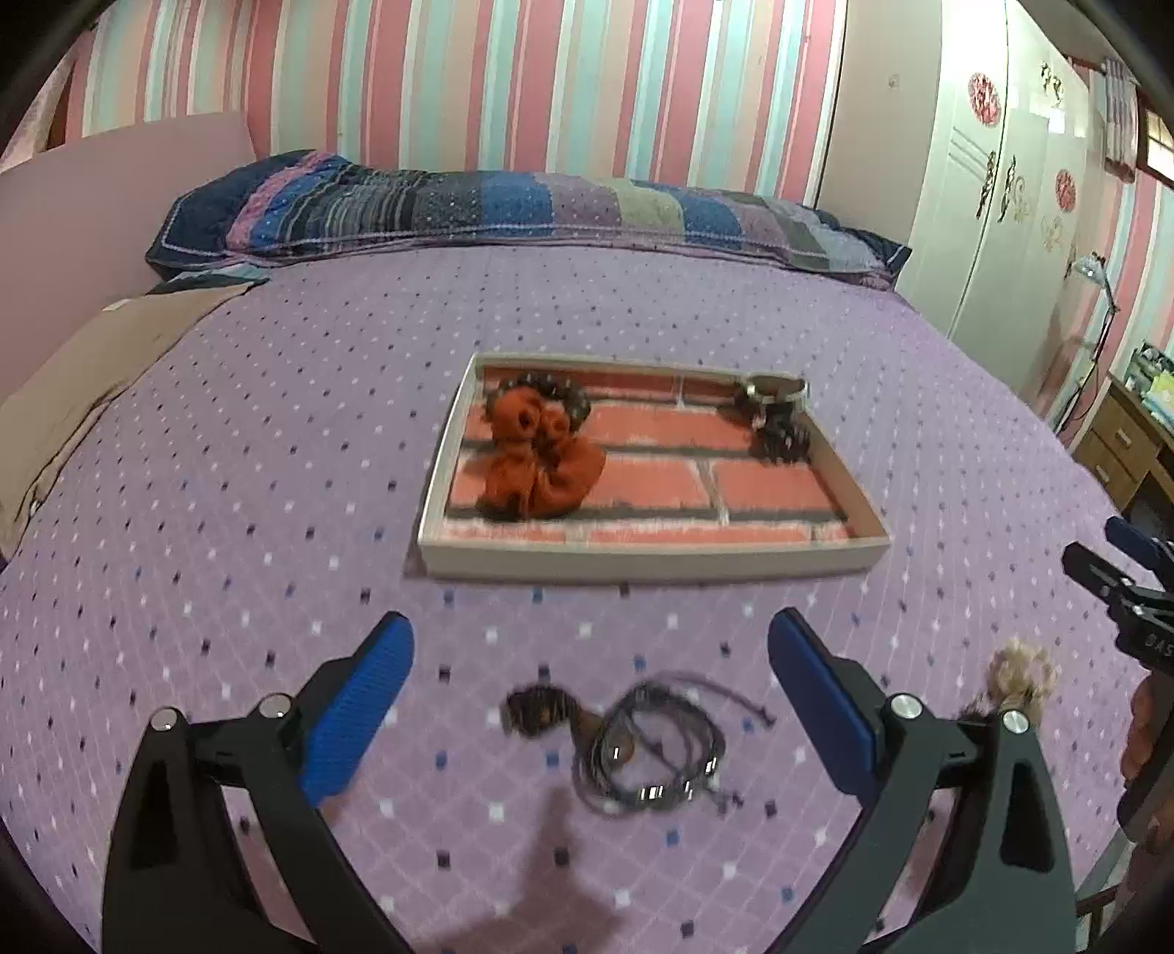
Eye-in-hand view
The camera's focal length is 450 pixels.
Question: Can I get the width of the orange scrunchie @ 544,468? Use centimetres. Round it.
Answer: Best guess: 8 cm.

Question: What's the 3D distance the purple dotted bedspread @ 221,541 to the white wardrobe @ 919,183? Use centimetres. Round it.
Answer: Somewhere around 177 cm.

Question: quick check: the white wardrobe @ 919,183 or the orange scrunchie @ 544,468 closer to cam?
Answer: Closer: the orange scrunchie

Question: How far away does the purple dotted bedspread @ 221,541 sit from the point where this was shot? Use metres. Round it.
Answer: Estimated at 0.25 m.

